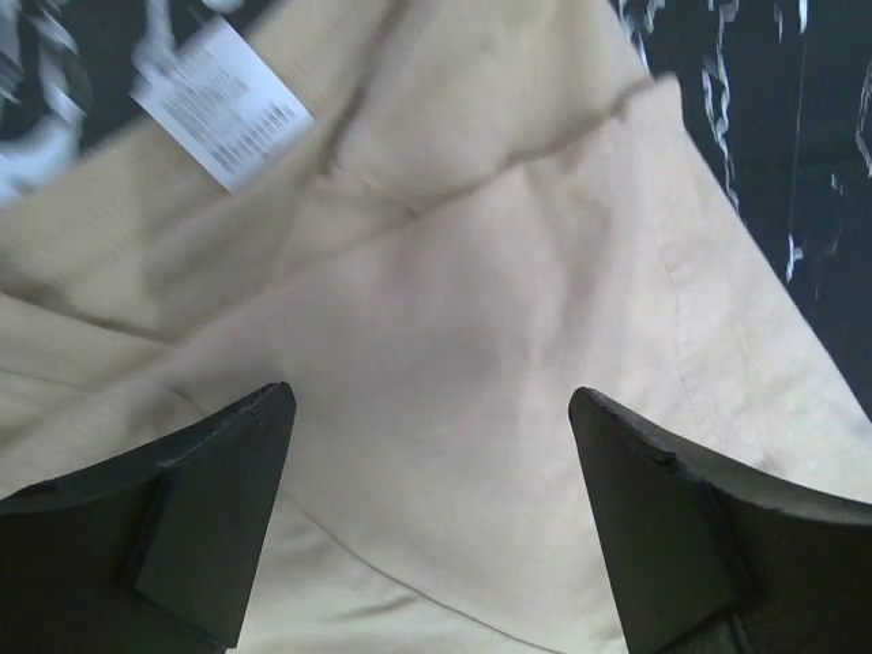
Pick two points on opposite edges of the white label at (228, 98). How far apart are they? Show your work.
True size ≈ 3.2 cm
Edge pixels: (180, 143), (266, 65)
Size in the image = √((266 − 180)² + (143 − 65)²) = 116 px
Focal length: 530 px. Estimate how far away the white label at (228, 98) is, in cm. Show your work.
Distance = focal length × true size / size in the image = 530 × 3.2 / 116 = 14.6 cm
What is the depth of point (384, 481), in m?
0.173
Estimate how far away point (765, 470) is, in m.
0.223
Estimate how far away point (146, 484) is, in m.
0.078
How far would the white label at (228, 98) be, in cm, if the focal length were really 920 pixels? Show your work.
Distance = focal length × true size / size in the image = 920 × 3.2 / 116 = 25.4 cm
